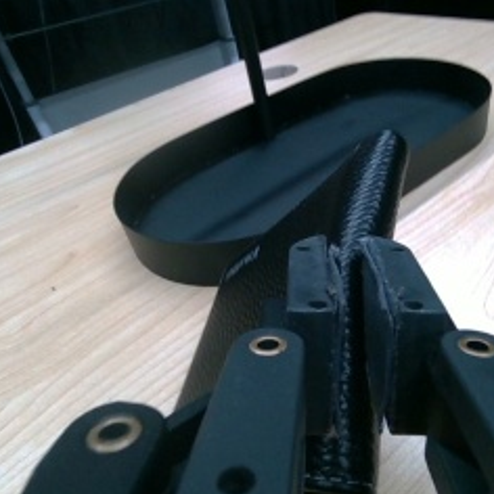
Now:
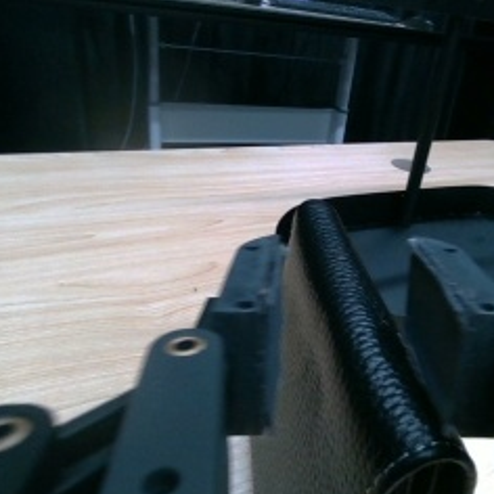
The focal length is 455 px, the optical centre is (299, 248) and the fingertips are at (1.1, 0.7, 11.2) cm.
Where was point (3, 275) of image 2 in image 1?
out of view
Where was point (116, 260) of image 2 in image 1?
out of view
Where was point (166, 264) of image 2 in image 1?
[21, 274]
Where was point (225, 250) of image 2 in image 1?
[84, 234]
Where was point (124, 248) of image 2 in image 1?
out of view
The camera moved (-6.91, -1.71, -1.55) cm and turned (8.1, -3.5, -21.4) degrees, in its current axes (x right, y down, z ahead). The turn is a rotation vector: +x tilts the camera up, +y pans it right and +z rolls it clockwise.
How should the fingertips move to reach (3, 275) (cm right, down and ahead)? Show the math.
Match in image 1: out of view, so can't triangulate
Depth by eye ≈ 27.6 cm
Right of the camera ≈ -18.2 cm
Down from the camera ≈ 1.6 cm
From the fingertips = (right, down, depth) − fingertips = (-18.2, 1.6, 27.6) − (1.1, 0.7, 11.2) = (-19.3, 0.9, 16.4) cm
Is that point where the fingertips would close? no
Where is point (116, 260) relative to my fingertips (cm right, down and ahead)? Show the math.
Match in image 1: out of view, so can't triangulate
Depth by eye ≈ 30.6 cm
Right of the camera = (x − centre x) × depth ÷ focal length = (116 − 299) × 30.6 ÷ 455 = -12.3 cm
Down from the camera = (y − centre y) × depth ÷ focal length = (260 − 248) × 30.6 ÷ 455 = 0.8 cm
From the fingertips = (right, down, depth) − fingertips = (-12.3, 0.8, 30.6) − (1.1, 0.7, 11.2) = (-13.4, 0.1, 19.4) cm
Is that point where the fingertips would close? no
